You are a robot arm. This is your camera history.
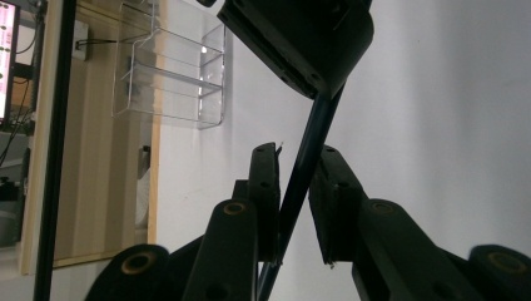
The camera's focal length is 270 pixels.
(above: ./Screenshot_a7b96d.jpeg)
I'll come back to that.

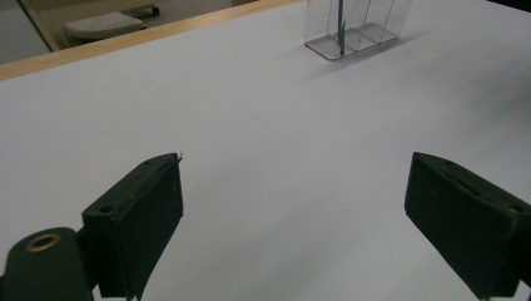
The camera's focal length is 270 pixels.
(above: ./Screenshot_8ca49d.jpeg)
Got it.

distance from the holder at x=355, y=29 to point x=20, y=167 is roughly 14.1 in
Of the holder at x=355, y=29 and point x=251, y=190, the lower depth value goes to point x=251, y=190.
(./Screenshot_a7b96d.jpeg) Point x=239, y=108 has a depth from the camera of 11.4 in.
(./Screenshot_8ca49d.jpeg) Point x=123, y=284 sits 2.6 in from the camera.
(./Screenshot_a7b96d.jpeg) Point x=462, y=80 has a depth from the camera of 5.7 in.
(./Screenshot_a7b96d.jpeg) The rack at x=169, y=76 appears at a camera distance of 10.7 in.
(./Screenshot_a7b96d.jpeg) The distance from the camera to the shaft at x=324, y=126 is 3.2 in.
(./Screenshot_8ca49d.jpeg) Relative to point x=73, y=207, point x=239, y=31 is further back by 7.6 in.
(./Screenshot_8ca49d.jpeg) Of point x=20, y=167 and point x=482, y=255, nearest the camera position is point x=482, y=255.
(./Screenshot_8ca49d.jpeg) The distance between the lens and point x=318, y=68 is 12.7 in.
